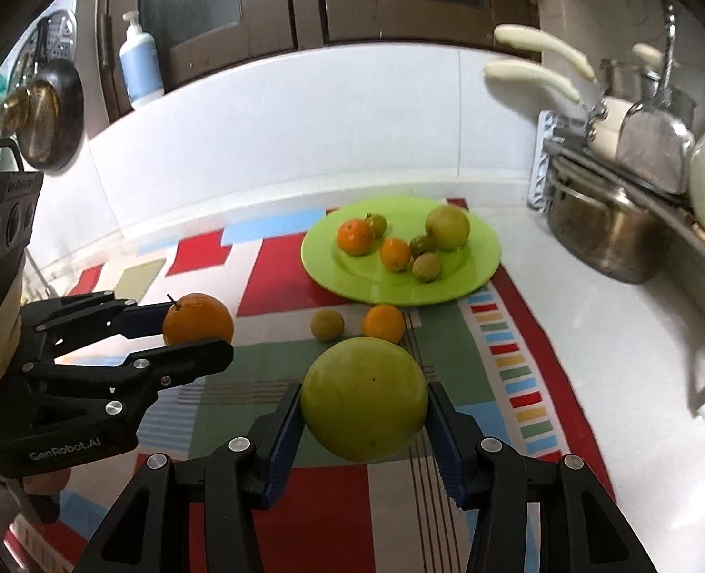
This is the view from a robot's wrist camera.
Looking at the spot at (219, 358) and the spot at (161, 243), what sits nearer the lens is the spot at (219, 358).
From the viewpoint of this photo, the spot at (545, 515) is 4.8 centimetres away.
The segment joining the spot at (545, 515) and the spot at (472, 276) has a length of 23.3 centimetres.
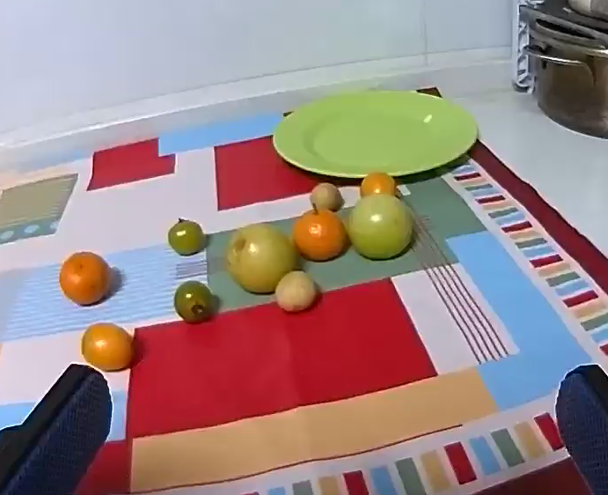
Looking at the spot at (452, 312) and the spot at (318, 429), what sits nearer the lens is the spot at (318, 429).
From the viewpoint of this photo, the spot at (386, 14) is 63.6 centimetres away.
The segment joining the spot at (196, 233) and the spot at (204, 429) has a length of 18.9 centimetres.
